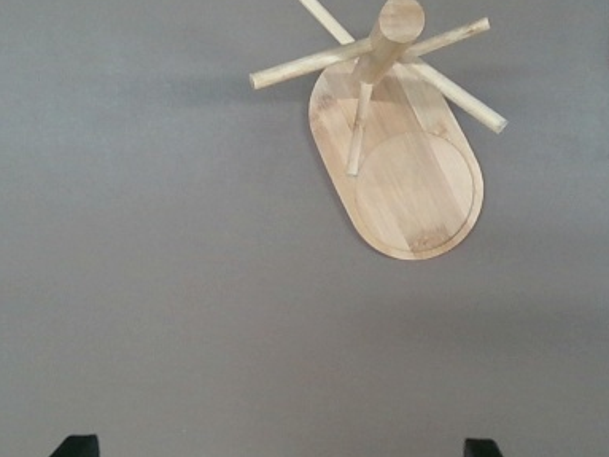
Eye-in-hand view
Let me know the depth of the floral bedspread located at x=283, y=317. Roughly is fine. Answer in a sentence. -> There isn't a floral bedspread in this view.
What distance is there between the rack located at x=399, y=139 and the spot at pixel x=298, y=212? Roughly is fine. Tell me briefly. -> About 125 millimeters apart.
